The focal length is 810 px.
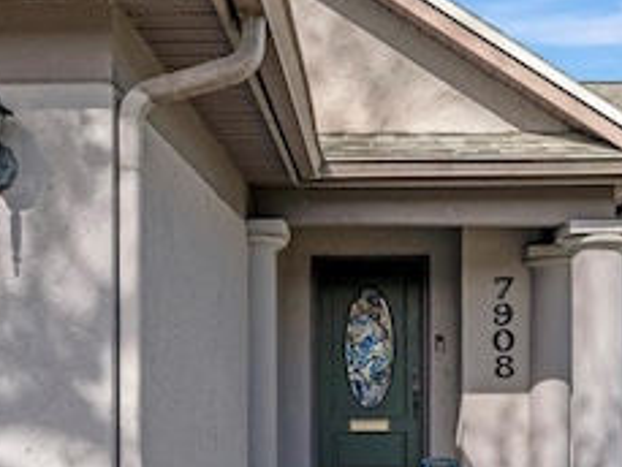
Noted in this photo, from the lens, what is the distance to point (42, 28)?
3021 mm

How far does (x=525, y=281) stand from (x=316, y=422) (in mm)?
2595

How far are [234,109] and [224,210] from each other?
3.26 feet

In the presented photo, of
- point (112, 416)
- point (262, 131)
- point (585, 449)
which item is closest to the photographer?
point (112, 416)

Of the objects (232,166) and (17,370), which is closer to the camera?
(17,370)

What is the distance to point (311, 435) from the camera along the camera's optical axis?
7875 millimetres

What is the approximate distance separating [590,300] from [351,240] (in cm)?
280

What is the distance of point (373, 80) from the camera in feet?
21.4

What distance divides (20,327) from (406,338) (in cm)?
574

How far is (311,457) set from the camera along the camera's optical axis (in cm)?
781

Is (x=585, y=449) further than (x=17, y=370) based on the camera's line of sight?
Yes

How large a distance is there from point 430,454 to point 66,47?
5.81 m

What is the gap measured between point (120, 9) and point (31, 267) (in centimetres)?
96

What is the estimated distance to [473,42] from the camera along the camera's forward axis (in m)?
6.15

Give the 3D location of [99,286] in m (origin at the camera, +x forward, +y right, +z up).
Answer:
(2.91, -0.73, -0.20)

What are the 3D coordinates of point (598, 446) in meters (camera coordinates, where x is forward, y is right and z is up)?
(5.48, 2.05, -1.52)

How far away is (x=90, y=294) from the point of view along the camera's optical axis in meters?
2.90

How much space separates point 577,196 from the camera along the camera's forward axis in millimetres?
5787

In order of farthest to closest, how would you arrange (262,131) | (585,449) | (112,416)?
(585,449), (262,131), (112,416)

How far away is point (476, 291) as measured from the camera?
7341mm

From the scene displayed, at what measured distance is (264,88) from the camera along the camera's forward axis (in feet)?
12.8

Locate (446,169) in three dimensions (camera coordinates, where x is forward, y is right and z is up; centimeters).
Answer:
(559, 94, 41)
